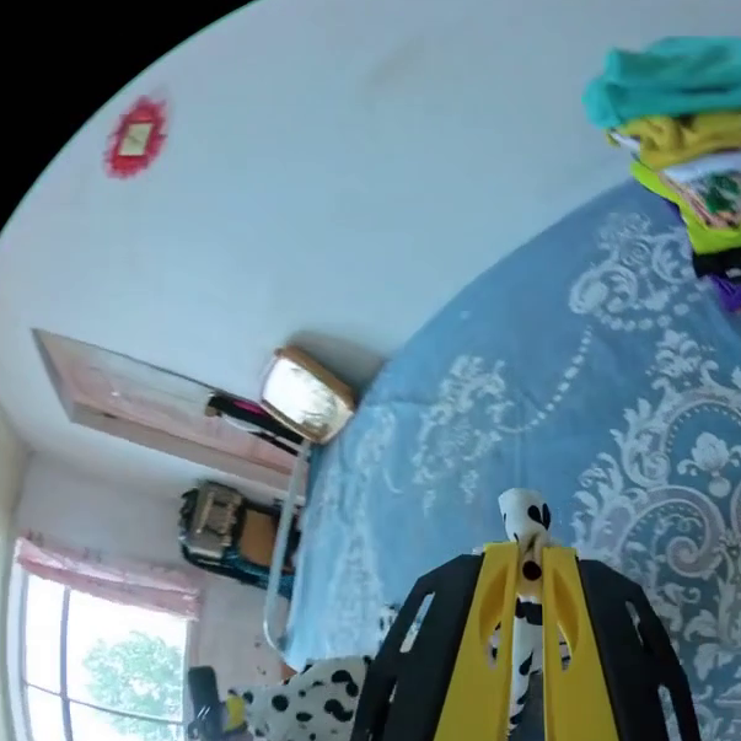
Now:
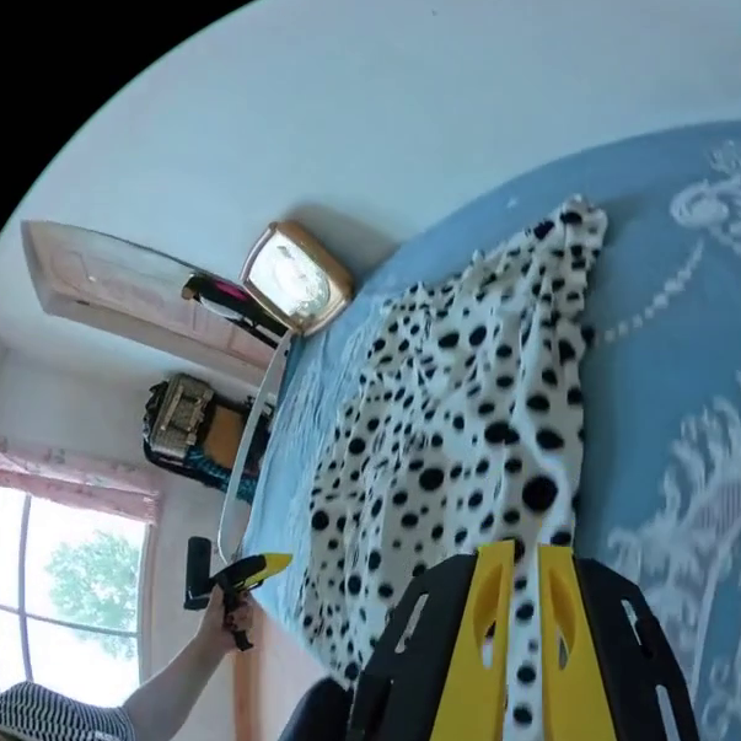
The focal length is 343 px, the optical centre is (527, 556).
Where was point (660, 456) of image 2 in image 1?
[570, 503]
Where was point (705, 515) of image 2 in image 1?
[602, 536]
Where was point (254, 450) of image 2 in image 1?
[289, 548]
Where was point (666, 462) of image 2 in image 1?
[574, 506]
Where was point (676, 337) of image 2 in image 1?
[574, 413]
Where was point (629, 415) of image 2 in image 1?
[549, 479]
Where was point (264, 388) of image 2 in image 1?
[292, 492]
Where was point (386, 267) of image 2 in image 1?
[379, 379]
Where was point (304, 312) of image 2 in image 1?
[316, 423]
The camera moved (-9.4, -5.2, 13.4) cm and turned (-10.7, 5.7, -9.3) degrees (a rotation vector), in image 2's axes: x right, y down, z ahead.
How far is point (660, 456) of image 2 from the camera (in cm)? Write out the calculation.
Same point in image 1: (570, 503)
Lens distortion: too large to triangulate
Estimated depth ≈ 29.5 cm
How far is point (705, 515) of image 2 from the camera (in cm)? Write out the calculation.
Same point in image 1: (602, 536)
Lens distortion: too large to triangulate
Estimated depth ≈ 26.5 cm
